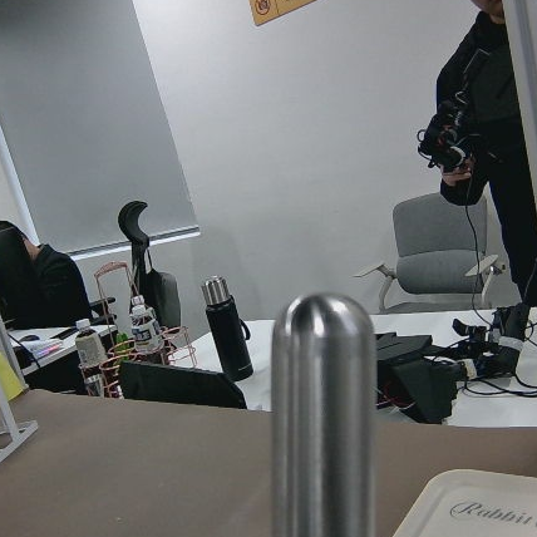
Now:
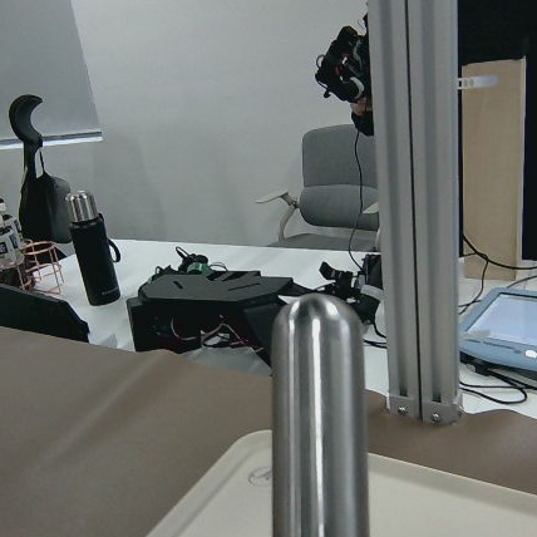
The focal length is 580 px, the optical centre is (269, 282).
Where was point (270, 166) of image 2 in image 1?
[362, 241]
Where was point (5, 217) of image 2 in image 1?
[146, 307]
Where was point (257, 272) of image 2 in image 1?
[393, 333]
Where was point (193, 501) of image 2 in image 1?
[403, 535]
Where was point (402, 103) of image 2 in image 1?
out of view
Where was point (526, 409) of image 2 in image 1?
out of view
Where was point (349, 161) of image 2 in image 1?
[442, 227]
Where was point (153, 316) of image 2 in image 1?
hidden
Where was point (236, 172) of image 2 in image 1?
[329, 250]
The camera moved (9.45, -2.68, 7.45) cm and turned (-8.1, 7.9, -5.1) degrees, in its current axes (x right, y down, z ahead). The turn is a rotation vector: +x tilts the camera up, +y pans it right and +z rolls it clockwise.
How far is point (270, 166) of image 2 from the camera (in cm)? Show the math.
In image 1: (362, 241)
Lens distortion: small
With the camera's turn undone = (362, 241) rotated by (8.1, -7.9, 5.1) degrees = (289, 163)
Parallax in x = 289 - 270 = 19 px
Pixels from centre = 289 - 269 = 20 px
Depth = (focal length * move right - pixels from centre * move ahead) / parallax = (580 * 9.45 - 20 * 7.45) / 19 = (5481 - 149) / 19 = 5332 / 19 = 280.6 cm
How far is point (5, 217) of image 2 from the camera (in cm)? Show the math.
In image 1: (146, 307)
Lens distortion: small
With the camera's turn undone = (146, 307) rotated by (8.1, -7.9, 5.1) degrees = (60, 209)
Parallax in x = 60 - 5 = 55 px
Pixels from centre = 60 - 269 = -209 px
Depth = (focal length * move right - pixels from centre * move ahead) / parallax = (580 * 9.45 - (-209) * 7.45) / 55 = (5481 - (-1557.05)) / 55 = 7038.05 / 55 = 128.0 cm
